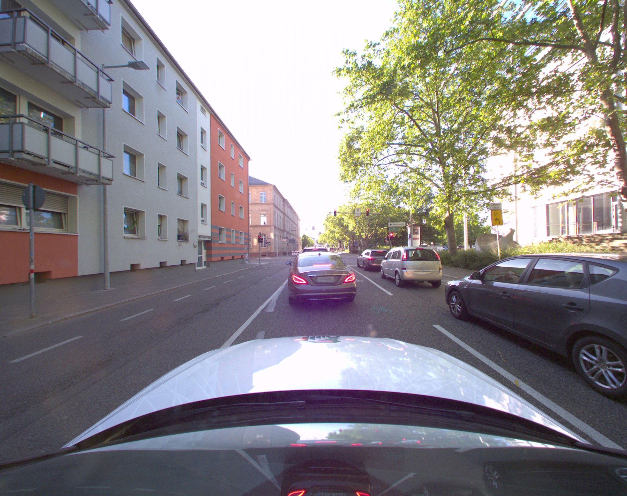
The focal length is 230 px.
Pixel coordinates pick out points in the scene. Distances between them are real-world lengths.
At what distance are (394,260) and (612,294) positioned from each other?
24.1 ft

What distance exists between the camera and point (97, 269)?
29.3ft

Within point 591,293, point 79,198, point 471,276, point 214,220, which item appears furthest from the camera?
point 214,220

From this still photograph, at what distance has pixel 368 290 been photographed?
8.31 metres

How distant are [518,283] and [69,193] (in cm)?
1255

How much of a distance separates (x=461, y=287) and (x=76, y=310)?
9.63 metres

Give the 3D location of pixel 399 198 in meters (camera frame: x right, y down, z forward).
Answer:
(15.86, -9.23, 45.63)

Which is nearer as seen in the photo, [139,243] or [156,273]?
[139,243]

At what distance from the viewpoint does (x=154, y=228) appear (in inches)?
473

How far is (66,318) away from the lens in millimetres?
5773

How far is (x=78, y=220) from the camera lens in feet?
27.2

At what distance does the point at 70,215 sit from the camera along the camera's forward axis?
8.27 m

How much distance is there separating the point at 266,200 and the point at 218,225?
86.3 ft

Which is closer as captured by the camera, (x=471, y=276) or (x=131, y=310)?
(x=471, y=276)

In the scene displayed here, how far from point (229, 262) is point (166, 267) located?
9013mm

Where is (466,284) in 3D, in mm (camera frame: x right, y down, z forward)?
(3047, 766, 4825)

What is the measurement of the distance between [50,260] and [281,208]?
4765 centimetres

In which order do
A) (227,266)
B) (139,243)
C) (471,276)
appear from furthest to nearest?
(227,266) > (139,243) > (471,276)

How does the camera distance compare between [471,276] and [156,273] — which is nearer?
[471,276]

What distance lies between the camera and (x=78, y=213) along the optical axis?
327 inches

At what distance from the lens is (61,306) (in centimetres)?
656

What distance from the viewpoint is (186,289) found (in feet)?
31.9

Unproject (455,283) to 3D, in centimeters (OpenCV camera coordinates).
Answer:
(303, 80, 519)
